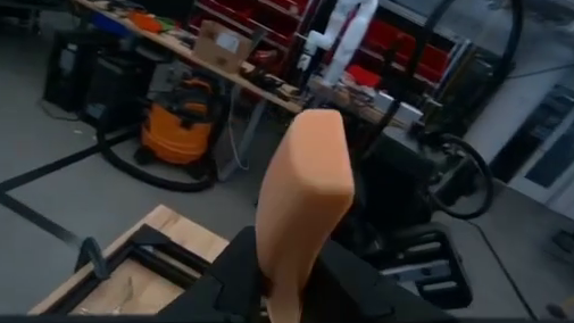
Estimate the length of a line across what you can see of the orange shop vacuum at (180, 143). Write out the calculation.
True span ≈ 79.7 cm
Edge pixels: (129, 174), (221, 119)
Apparent span = √((221 - 129)² + (174 - 119)²) = 107 px
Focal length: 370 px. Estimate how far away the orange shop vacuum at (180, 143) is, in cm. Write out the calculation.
Distance = focal length × true span / apparent span = 370 × 79.7 / 107 = 275.6 cm
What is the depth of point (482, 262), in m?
3.541
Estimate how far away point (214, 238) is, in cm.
79.4
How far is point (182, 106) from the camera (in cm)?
255.2
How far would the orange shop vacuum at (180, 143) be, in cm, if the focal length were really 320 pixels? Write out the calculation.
Distance = focal length × true span / apparent span = 320 × 79.7 / 107 = 238.4 cm
